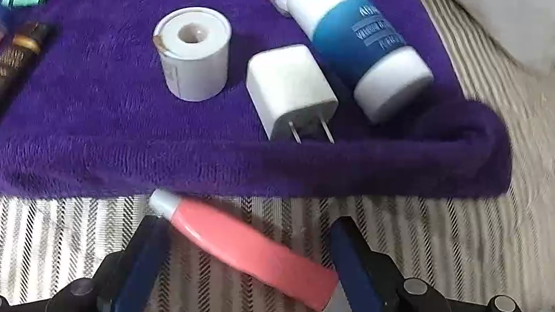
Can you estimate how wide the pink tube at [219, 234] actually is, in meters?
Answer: 0.015 m
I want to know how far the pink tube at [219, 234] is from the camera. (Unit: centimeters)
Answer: 10.7 cm
